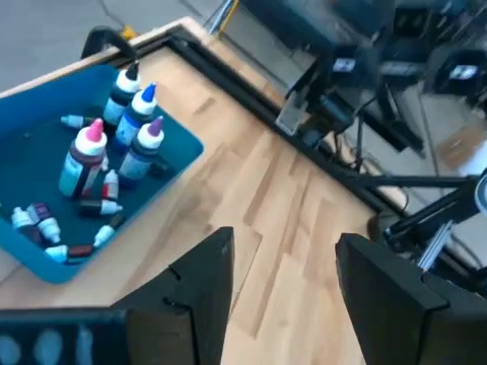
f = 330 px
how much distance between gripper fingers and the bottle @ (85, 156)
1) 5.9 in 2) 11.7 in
2
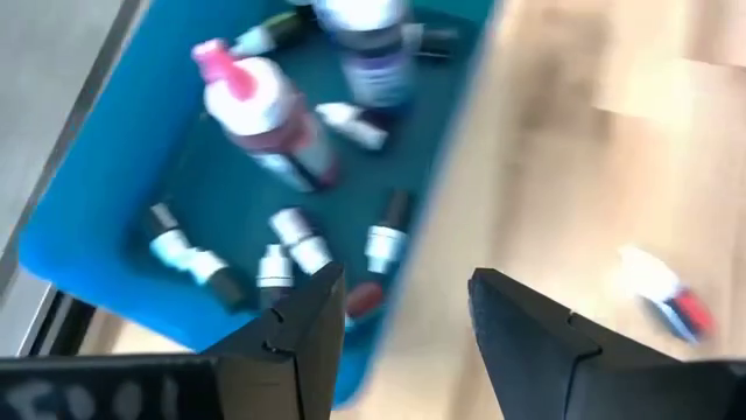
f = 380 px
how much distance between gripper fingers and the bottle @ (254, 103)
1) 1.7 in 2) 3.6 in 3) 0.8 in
2
